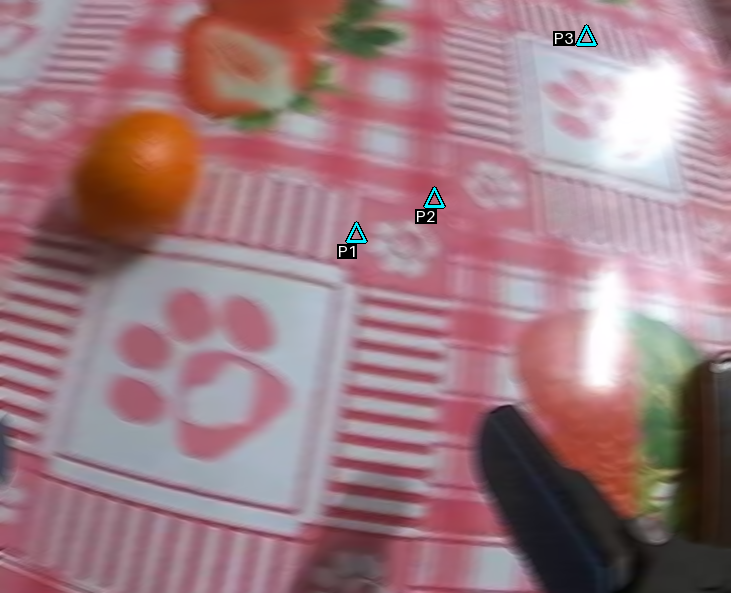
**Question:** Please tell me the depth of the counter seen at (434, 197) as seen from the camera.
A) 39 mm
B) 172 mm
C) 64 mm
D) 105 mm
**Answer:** B

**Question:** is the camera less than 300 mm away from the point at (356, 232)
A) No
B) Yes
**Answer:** B

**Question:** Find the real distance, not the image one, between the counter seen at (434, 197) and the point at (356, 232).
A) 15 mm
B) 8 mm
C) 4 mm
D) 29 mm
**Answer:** D

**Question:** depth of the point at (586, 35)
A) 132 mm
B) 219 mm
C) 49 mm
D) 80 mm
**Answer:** B

